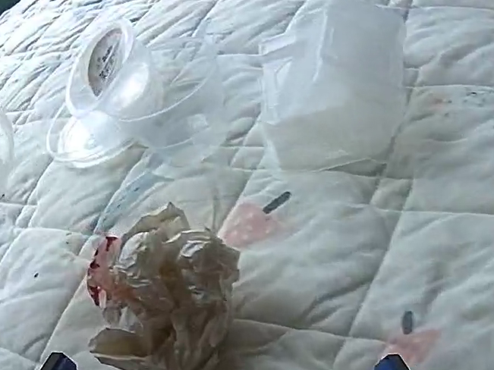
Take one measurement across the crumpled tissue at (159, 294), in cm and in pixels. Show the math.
Real span ≈ 5.9 cm
Edge pixels: (85, 284), (232, 305)
Apparent span = sqrt((232 - 85)^2 + (305 - 284)^2) = 148 px
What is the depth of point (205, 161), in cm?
25.0
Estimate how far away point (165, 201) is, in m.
0.25
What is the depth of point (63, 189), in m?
0.29
